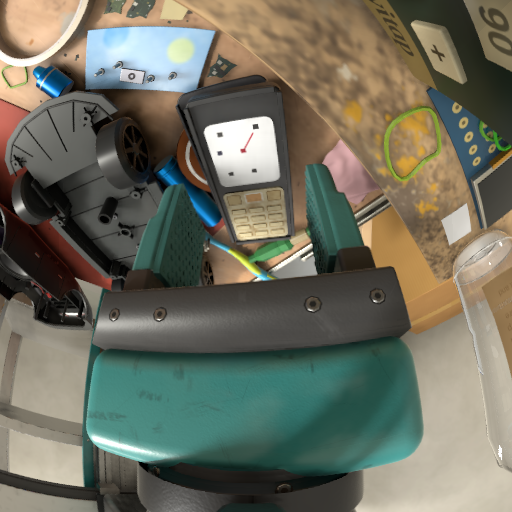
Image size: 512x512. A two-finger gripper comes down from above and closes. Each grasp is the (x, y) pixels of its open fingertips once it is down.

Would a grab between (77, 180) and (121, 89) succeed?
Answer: No

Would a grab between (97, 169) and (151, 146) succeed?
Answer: Yes

